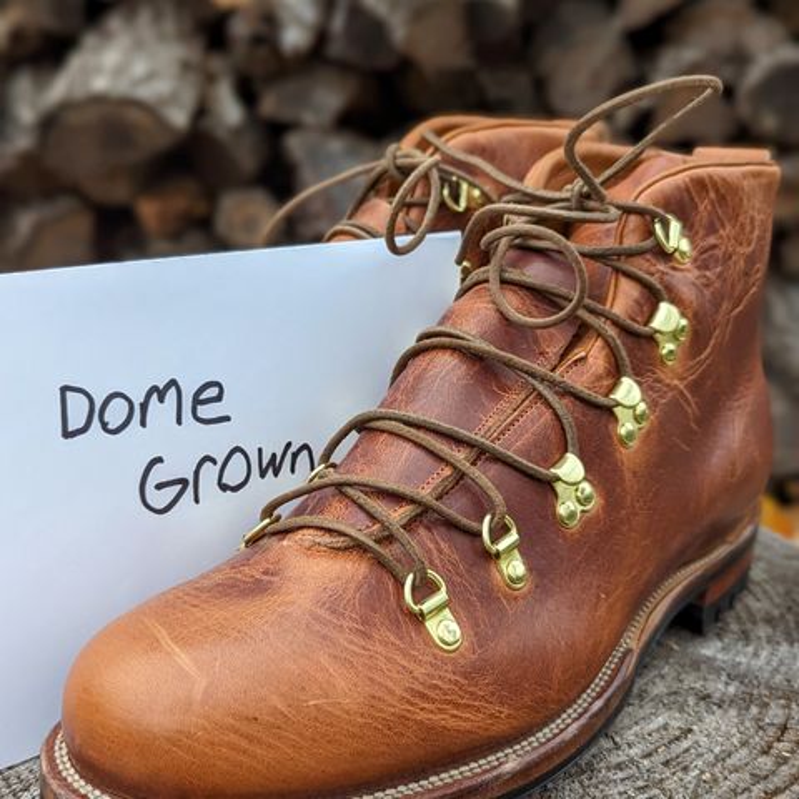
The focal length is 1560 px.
estimated depth of the metal eyelet at (435, 613) (inches): 18
the boot tongue at (465, 373) vs the boot heel closest: boot tongue
the metal eyelet at (435, 613) → the leather hiking boot at (438, 178) length (inches): 7
camera depth of the leather hiking boot at (438, 178) (inches): 23
range to the brown shoelace at (538, 377) (inches): 20
